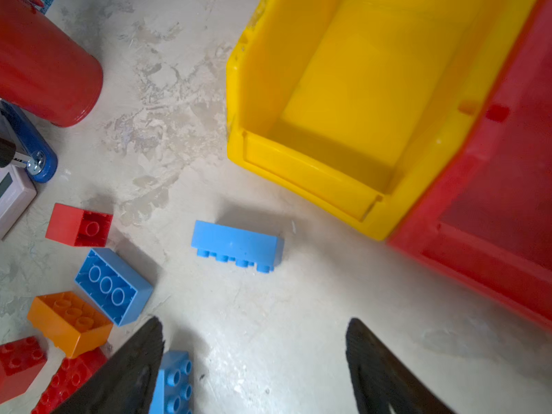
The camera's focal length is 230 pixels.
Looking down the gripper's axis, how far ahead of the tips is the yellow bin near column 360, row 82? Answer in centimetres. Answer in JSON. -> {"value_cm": 15.4}
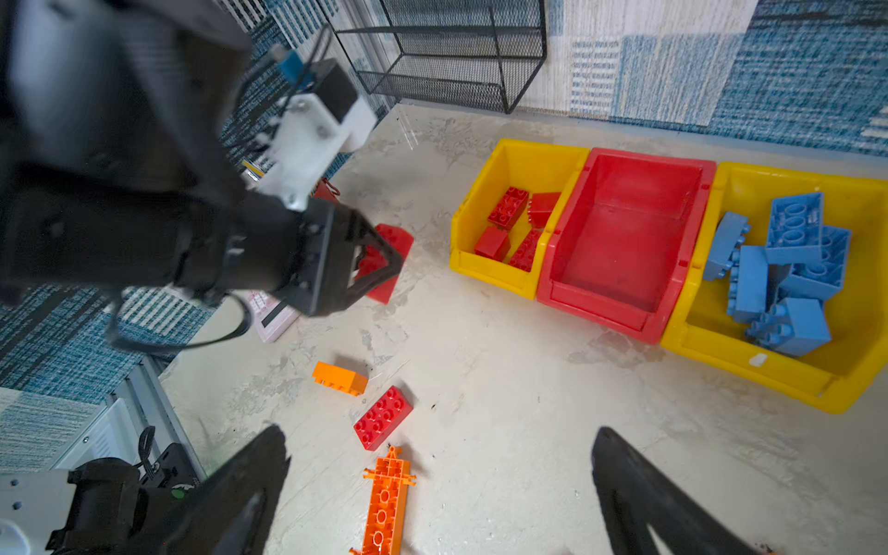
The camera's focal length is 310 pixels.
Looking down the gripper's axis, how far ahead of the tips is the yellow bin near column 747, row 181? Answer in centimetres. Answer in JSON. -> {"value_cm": 25.0}
